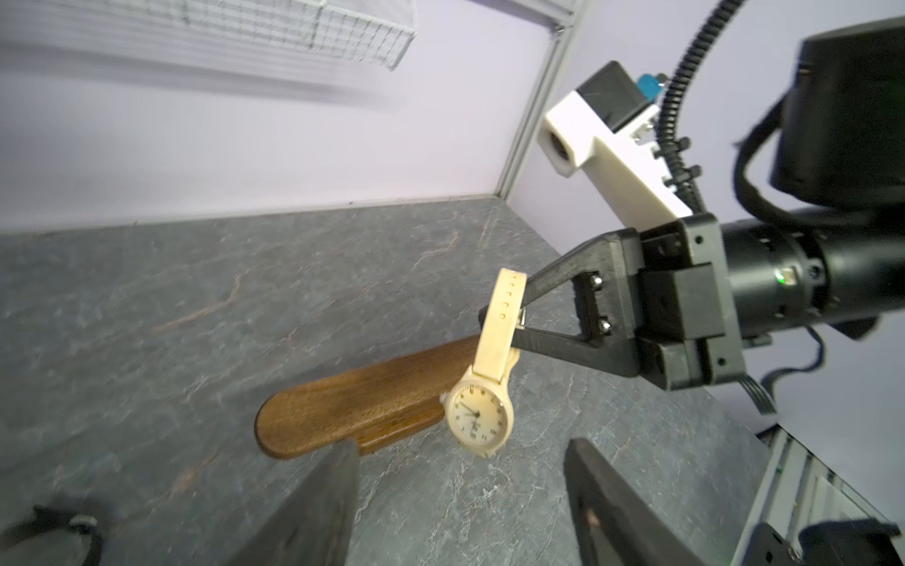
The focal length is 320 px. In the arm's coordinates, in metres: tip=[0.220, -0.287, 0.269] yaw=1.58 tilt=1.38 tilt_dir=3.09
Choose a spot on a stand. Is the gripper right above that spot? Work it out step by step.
Stand: at (352, 412)
Where the gripper would land: below the image
Offset right in the image ≈ -0.041 m
Offset up in the image ≈ 0.104 m
Image right, in the arm's axes = (cos(yaw), sin(yaw)) = (cos(1.58), sin(1.58)) = (-0.009, 1.000)
Image up, in the arm's axes = (-sin(yaw), cos(yaw)) = (-1.000, -0.009)
Move = offset right · image right + offset up · image up = -0.041 · (-0.009, 1.000) + 0.104 · (-1.000, -0.009) = (-0.104, -0.042) m
Target = tip + move = (0.220, -0.287) + (-0.104, -0.042) = (0.116, -0.329) m
Distance to move = √((-0.104)² + (-0.042)²) = 0.112 m
Lined up (within 0.02 m)? 0.112 ≥ 0.02, so no
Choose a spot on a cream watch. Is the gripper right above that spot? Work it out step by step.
Cream watch: at (489, 378)
Where the gripper would land: below the image
Offset right in the image ≈ 0.022 m
Offset up in the image ≈ 0.046 m
Image right, in the arm's axes = (cos(yaw), sin(yaw)) = (cos(1.58), sin(1.58)) = (-0.009, 1.000)
Image up, in the arm's axes = (-sin(yaw), cos(yaw)) = (-1.000, -0.009)
Move = offset right · image right + offset up · image up = 0.022 · (-0.009, 1.000) + 0.046 · (-1.000, -0.009) = (-0.046, 0.022) m
Target = tip + move = (0.220, -0.287) + (-0.046, 0.022) = (0.174, -0.265) m
Distance to move = √((-0.046)² + 0.022²) = 0.051 m
Lined up (within 0.02 m)? 0.051 ≥ 0.02, so no
